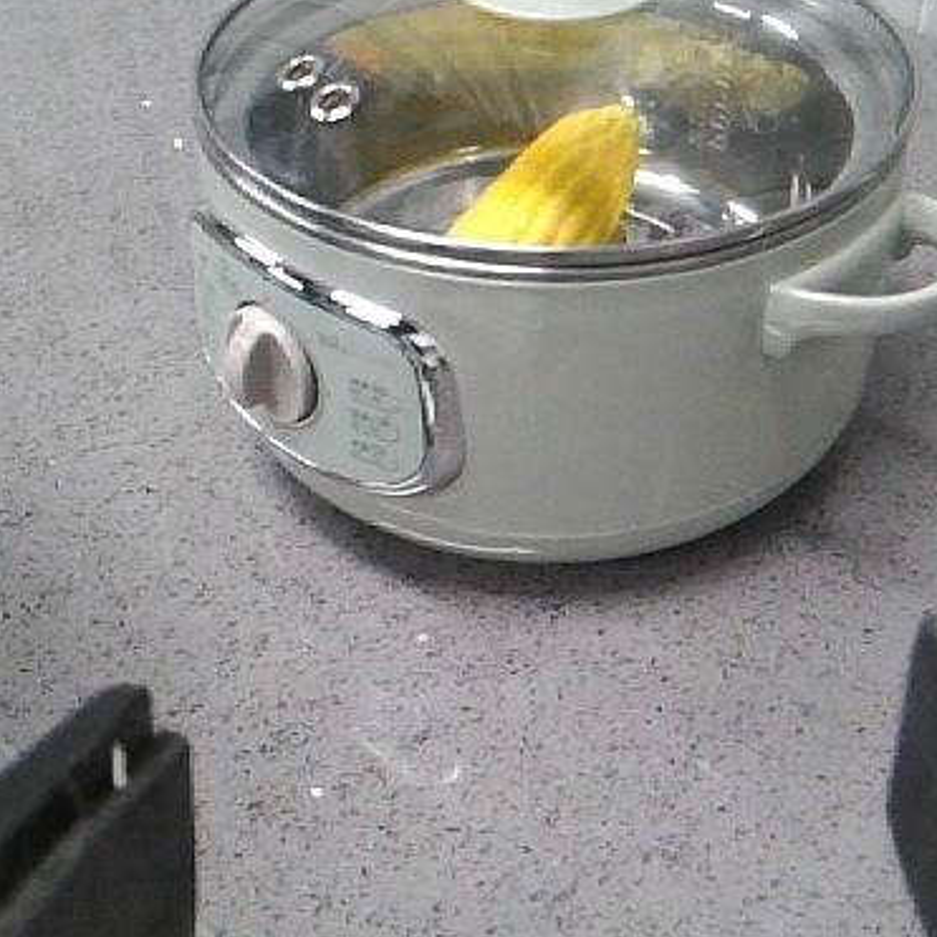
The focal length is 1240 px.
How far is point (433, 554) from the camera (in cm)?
44.0
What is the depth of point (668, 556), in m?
0.439
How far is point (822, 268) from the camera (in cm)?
36.0
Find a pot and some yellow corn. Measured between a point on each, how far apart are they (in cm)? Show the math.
Pot: pixel (508, 402), depth ≈ 35.9 cm
Yellow corn: pixel (559, 195), depth ≈ 44.5 cm
Gap in the image plane ≈ 7.8 cm
Depth gap = 44.5 - 35.9 = 8.6 cm
Straight-line distance = √(gap in the image plane² + depth gap²) = √(7.8² + 8.6²) = 11.6 cm
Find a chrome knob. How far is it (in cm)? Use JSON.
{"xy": [268, 372], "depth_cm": 37.9}
